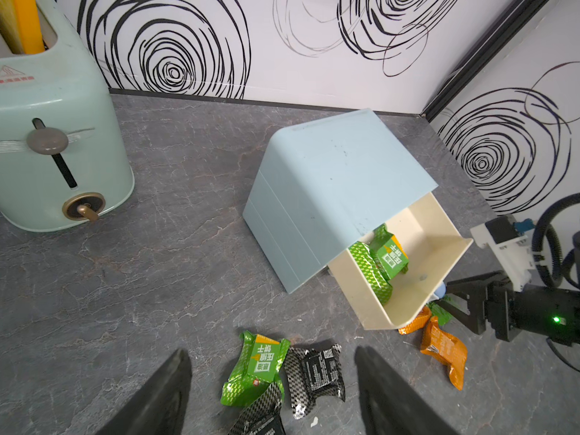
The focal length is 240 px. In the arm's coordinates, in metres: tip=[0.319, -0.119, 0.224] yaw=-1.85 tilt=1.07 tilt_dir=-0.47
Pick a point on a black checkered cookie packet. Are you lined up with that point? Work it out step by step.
Black checkered cookie packet: pixel (313, 369)
Going straight down, the gripper lands at: (211, 376)
Offset right in the picture ≈ 0.116 m
Offset up in the picture ≈ 0.006 m
Picture right, in the arm's axes = (cos(yaw), sin(yaw)) = (cos(-1.85), sin(-1.85)) = (-0.276, -0.961)
Picture up, in the arm's axes = (-sin(yaw), cos(yaw)) = (0.961, -0.276)
Move = offset right × picture right + offset up × picture up = 0.116 × (-0.276, -0.961) + 0.006 × (0.961, -0.276) = (-0.026, -0.113) m
New position = tip + move = (0.319, -0.119) + (-0.026, -0.113) = (0.293, -0.232) m
Distance to move = √((-0.026)² + (-0.113)²) = 0.116 m
Lined up (within 0.02 m)? 0.116 ≥ 0.02, so no
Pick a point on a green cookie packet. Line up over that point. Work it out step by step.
Green cookie packet: pixel (255, 373)
Going straight down, the gripper lands at: (211, 376)
Offset right in the picture ≈ 0.043 m
Offset up in the picture ≈ 0.001 m
Picture right, in the arm's axes = (cos(yaw), sin(yaw)) = (cos(-1.85), sin(-1.85)) = (-0.276, -0.961)
Picture up, in the arm's axes = (-sin(yaw), cos(yaw)) = (0.961, -0.276)
Move = offset right × picture right + offset up × picture up = 0.043 × (-0.276, -0.961) + 0.001 × (0.961, -0.276) = (-0.011, -0.042) m
New position = tip + move = (0.319, -0.119) + (-0.011, -0.042) = (0.308, -0.161) m
Distance to move = √((-0.011)² + (-0.042)²) = 0.043 m
Lined up before moving (within 0.02 m)? 0.043 ≥ 0.02, so no
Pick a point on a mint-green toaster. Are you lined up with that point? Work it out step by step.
Mint-green toaster: pixel (23, 124)
Going straight down, the gripper lands at: (211, 376)
Offset right in the picture ≈ -0.174 m
Offset up in the picture ≈ 0.145 m
Picture right, in the arm's axes = (cos(yaw), sin(yaw)) = (cos(-1.85), sin(-1.85)) = (-0.276, -0.961)
Picture up, in the arm's axes = (-sin(yaw), cos(yaw)) = (0.961, -0.276)
Move = offset right × picture right + offset up × picture up = -0.174 × (-0.276, -0.961) + 0.145 × (0.961, -0.276) = (0.187, 0.127) m
New position = tip + move = (0.319, -0.119) + (0.187, 0.127) = (0.506, 0.008) m
Distance to move = √(0.187² + 0.127²) = 0.226 m
Lined up (within 0.02 m)? 0.226 ≥ 0.02, so no
